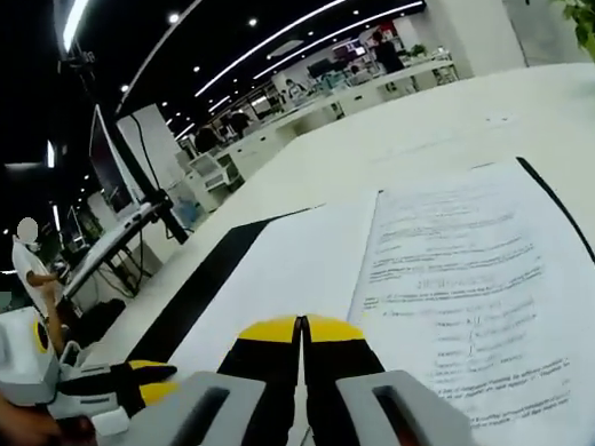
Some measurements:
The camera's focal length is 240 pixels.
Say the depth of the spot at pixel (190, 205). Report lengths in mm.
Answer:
3813 millimetres
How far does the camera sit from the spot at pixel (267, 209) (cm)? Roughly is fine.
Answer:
45 centimetres
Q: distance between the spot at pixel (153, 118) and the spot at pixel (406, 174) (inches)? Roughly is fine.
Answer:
207 inches
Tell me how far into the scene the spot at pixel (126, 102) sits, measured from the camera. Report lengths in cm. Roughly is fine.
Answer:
330 centimetres
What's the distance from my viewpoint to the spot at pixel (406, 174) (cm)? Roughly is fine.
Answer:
30 centimetres
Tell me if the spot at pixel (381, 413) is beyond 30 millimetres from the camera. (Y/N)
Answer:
Y
